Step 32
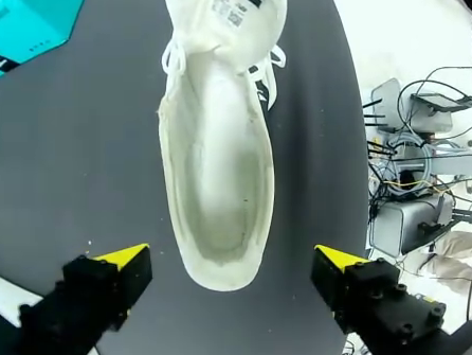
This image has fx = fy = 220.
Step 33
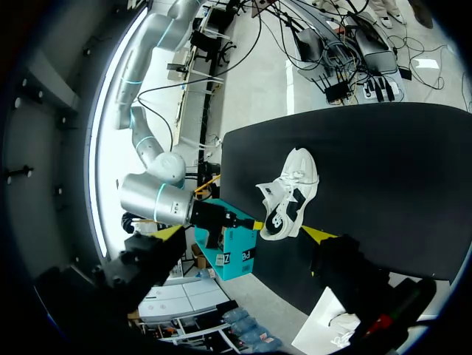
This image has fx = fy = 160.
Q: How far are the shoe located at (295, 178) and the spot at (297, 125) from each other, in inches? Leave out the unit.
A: 8
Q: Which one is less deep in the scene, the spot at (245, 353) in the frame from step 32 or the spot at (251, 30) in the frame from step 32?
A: spot at (251, 30) in the frame from step 32
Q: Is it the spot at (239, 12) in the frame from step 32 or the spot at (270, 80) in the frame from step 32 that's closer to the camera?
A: spot at (239, 12) in the frame from step 32
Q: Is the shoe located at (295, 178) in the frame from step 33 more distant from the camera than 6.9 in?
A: Yep
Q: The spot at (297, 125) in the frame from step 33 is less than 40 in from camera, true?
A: Yep
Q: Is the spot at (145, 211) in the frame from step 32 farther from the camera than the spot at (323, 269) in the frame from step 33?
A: Yep
